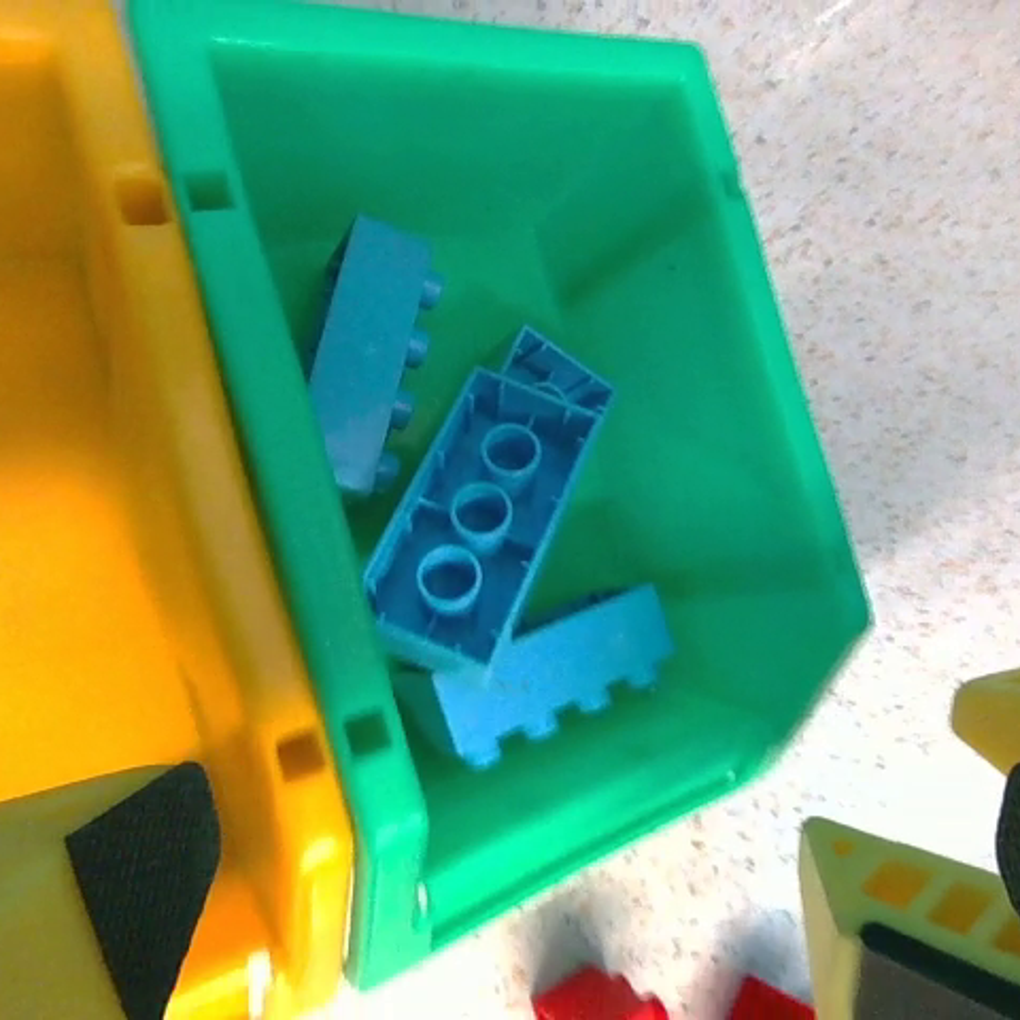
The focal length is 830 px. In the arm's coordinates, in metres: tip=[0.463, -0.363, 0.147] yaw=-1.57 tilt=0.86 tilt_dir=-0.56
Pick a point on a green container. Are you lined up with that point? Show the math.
Green container: at (562, 168)
Spot straight below the gripper: (338, 749)
Offset right in the picture ≈ 0.035 m
Offset up in the picture ≈ 0.143 m
Picture right, in the arm's axes = (cos(yaw), sin(yaw)) = (cos(-1.57), sin(-1.57)) = (0.001, -1.000)
Picture up, in the arm's axes = (-sin(yaw), cos(yaw)) = (1.000, 0.001)
Move = offset right × picture right + offset up × picture up = 0.035 × (0.001, -1.000) + 0.143 × (1.000, 0.001) = (0.143, -0.035) m
Goal = tip + move = (0.463, -0.363) + (0.143, -0.035) = (0.606, -0.398) m
Length of the move = √(0.143² + (-0.035)²) = 0.147 m
Lined up (within 0.02 m)? 0.147 ≥ 0.02, so no
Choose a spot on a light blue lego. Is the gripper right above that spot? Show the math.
Light blue lego: at (566, 659)
Spot straight below the gripper: (338, 749)
Offset right in the picture ≈ 0.044 m
Offset up in the picture ≈ 0.021 m
Picture right, in the arm's axes = (cos(yaw), sin(yaw)) = (cos(-1.57), sin(-1.57)) = (0.001, -1.000)
Picture up, in the arm's axes = (-sin(yaw), cos(yaw)) = (1.000, 0.001)
Move = offset right × picture right + offset up × picture up = 0.044 × (0.001, -1.000) + 0.021 × (1.000, 0.001) = (0.021, -0.044) m
Goal = tip + move = (0.463, -0.363) + (0.021, -0.044) = (0.484, -0.407) m
Length of the move = √(0.021² + (-0.044)²) = 0.049 m
Lined up (within 0.02 m)? 0.049 ≥ 0.02, so no
